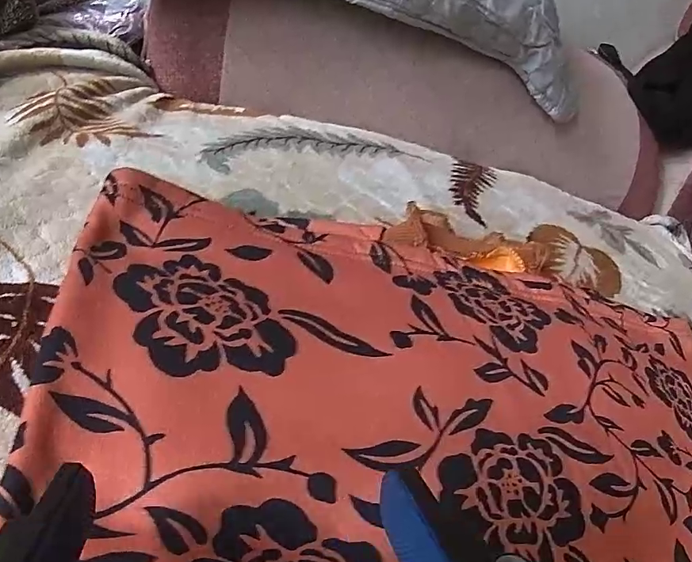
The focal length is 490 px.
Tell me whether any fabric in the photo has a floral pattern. Yes, there is fabric with a floral pattern.
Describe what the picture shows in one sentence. An orange cloth with black flowers lies on a cream blanket with leaf designs, with pinkish upholstery and a shiny silver cushion behind it and two gripper fingers at the bottom.
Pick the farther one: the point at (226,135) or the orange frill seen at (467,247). the point at (226,135)
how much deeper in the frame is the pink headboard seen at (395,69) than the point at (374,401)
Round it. approx. 14 inches
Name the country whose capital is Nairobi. Kenya
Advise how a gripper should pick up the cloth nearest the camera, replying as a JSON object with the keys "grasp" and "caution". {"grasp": "pinch a free edge or corner gently between the fingers", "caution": "lift slowly and avoid catching the blanket underneath"}
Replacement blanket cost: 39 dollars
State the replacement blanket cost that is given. 39 dollars
